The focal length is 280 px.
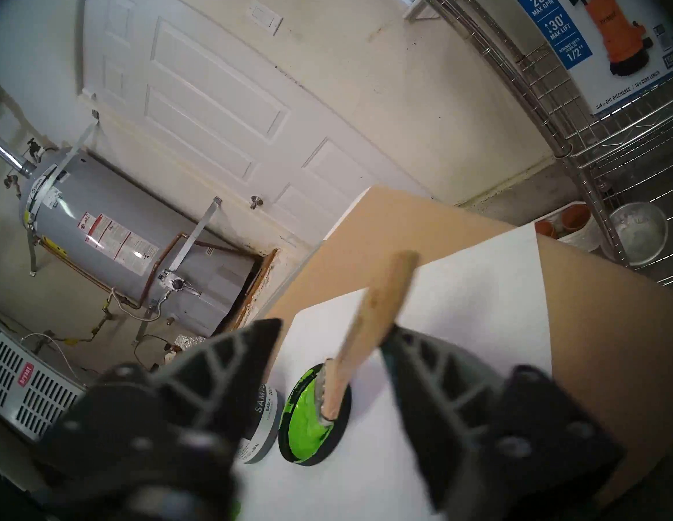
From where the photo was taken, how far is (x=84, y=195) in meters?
1.34

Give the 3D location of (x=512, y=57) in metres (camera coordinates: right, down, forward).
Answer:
(0.456, -0.513, 0.605)

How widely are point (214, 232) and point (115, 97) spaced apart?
1009 millimetres

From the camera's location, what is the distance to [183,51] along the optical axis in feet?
3.04

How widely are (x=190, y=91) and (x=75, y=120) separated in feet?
3.39

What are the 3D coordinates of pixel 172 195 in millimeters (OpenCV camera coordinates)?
(-1055, -415, 1689)

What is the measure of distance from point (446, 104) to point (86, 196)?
1.85 m

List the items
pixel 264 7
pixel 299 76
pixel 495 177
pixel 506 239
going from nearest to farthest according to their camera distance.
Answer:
pixel 506 239 → pixel 264 7 → pixel 299 76 → pixel 495 177

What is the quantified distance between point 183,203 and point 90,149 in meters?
0.76

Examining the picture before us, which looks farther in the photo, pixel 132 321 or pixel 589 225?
pixel 132 321

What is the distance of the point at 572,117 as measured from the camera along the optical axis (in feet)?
2.16

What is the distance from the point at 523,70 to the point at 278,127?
0.89m

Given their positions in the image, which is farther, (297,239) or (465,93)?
(297,239)

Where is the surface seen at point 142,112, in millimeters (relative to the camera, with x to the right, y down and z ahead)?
(-995, -758, 1244)

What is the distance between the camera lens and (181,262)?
5.020ft

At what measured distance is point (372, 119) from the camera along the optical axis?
945mm

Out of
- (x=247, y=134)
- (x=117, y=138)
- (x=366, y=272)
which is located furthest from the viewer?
(x=117, y=138)

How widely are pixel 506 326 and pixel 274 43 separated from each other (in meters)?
1.04

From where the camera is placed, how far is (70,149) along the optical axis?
4.469 feet

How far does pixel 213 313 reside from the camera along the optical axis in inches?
62.33

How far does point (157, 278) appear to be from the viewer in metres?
1.48

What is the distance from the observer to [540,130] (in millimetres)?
351

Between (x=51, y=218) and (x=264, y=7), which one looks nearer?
(x=264, y=7)
